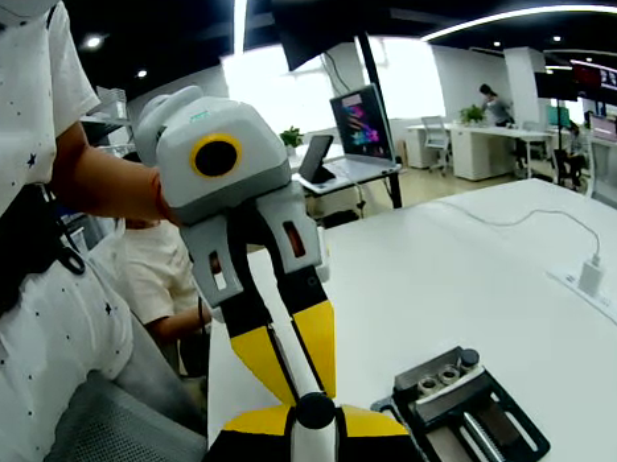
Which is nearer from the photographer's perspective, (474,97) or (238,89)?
(238,89)

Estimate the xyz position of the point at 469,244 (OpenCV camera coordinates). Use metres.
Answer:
(0.325, 0.018, 0.501)

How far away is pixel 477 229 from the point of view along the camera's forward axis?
0.555 meters

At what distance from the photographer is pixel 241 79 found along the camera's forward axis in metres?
3.755

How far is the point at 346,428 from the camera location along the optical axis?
7.7 cm

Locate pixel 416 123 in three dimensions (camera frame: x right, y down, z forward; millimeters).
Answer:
(1811, -1885, 4296)

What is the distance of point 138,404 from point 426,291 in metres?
0.420

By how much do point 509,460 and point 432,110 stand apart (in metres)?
5.194

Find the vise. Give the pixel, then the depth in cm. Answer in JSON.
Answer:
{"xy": [467, 419], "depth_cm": 17.0}

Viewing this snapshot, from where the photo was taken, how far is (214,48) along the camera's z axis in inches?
131.32

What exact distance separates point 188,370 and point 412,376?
35.69 inches

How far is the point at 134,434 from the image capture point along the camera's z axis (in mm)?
179

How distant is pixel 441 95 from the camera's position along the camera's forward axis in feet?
13.820

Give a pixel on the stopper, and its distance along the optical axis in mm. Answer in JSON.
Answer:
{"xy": [316, 411], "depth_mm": 104}

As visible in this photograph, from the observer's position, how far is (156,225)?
2.869 feet

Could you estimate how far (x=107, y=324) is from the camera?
0.212 meters

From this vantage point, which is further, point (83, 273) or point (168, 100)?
point (83, 273)

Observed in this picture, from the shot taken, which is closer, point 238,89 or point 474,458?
point 474,458

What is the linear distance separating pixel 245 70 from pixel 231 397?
14.584 feet
